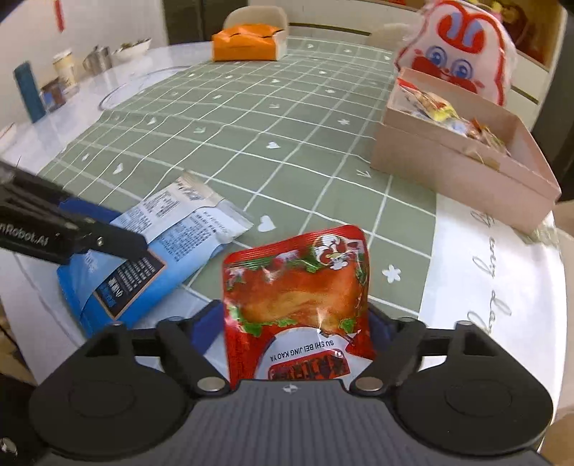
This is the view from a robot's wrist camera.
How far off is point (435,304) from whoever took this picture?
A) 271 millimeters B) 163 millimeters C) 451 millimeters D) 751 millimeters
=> B) 163 millimeters
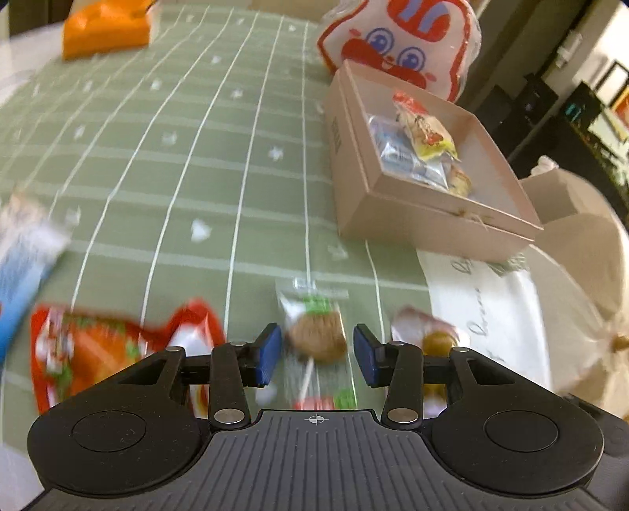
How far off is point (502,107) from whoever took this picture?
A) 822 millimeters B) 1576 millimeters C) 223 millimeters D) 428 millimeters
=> B) 1576 millimeters
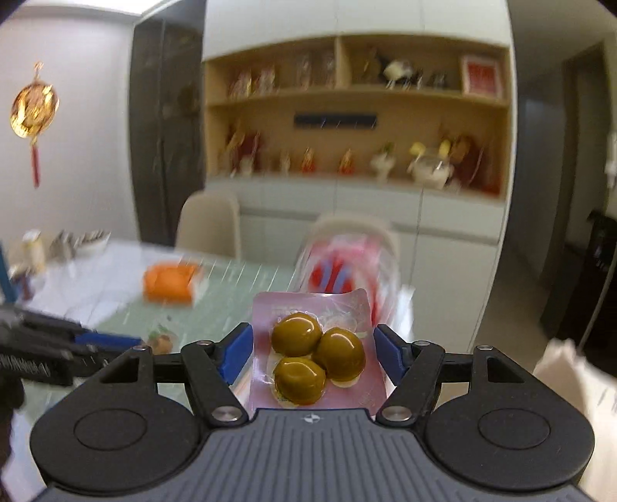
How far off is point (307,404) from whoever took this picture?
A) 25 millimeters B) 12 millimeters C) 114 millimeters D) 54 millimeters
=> C) 114 millimeters
